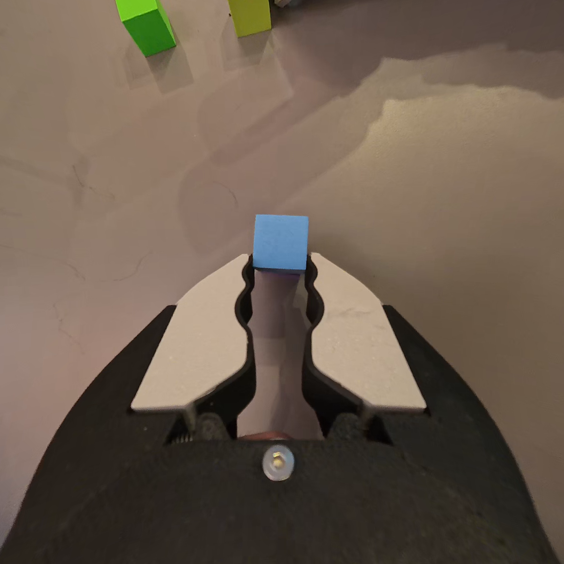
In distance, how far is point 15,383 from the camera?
0.18m

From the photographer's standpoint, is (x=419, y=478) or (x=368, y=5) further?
(x=368, y=5)

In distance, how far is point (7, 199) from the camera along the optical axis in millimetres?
190

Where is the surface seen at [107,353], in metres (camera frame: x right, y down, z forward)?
(-0.116, 0.048, 0.175)

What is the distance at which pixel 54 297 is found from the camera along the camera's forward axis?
18.1 centimetres

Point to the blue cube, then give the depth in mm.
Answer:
(280, 241), 121 mm

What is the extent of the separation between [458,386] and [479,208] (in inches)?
5.66

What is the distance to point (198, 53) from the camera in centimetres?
18.8

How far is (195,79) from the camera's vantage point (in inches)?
7.34

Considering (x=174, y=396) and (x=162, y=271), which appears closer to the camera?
(x=174, y=396)

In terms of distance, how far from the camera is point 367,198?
0.17 meters

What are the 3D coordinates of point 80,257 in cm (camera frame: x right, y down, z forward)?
(-14.0, -1.7, 18.2)

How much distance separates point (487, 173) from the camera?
165 millimetres

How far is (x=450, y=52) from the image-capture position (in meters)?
0.17

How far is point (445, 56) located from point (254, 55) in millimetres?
129

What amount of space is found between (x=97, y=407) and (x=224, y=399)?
29 mm

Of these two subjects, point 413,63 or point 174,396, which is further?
point 413,63

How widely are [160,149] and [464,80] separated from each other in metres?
0.21
